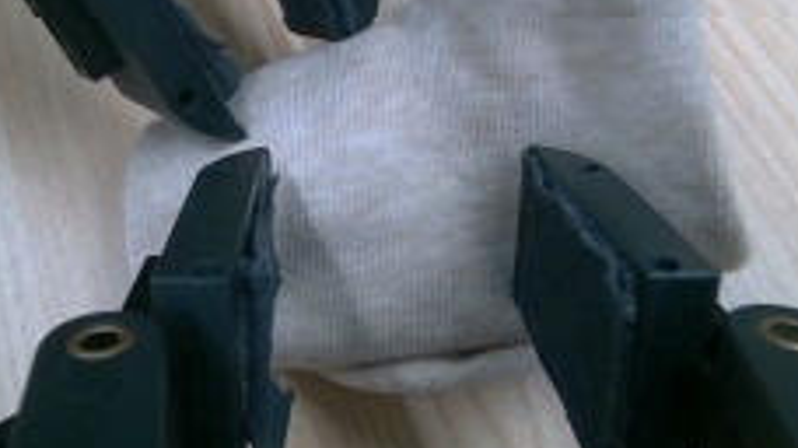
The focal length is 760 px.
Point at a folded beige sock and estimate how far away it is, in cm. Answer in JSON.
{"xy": [463, 194], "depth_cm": 10.4}
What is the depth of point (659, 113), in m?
0.096
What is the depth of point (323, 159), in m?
0.108
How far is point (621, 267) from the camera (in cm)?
6.8
